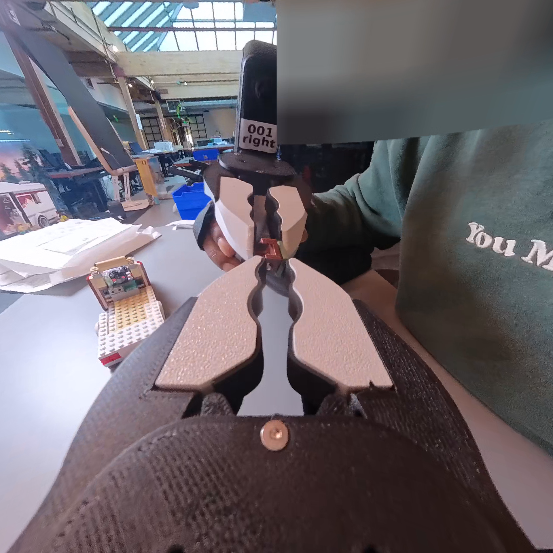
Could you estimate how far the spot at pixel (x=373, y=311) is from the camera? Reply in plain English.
Close to 28.9 cm.
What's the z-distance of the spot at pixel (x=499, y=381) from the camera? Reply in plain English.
Roughly 16.6 cm.
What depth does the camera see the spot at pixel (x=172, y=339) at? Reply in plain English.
The camera is 7.6 cm from the spot at pixel (x=172, y=339).
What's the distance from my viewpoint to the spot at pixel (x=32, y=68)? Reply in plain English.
365.8 cm or so.
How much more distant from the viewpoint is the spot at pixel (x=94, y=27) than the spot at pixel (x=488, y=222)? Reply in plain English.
It's 447.8 cm farther away.
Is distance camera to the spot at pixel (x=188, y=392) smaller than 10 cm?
Yes
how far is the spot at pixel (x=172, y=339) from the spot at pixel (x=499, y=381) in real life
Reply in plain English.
My estimate is 22.0 cm.
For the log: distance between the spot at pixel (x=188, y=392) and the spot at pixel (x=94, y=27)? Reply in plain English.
I get 770.4 cm.
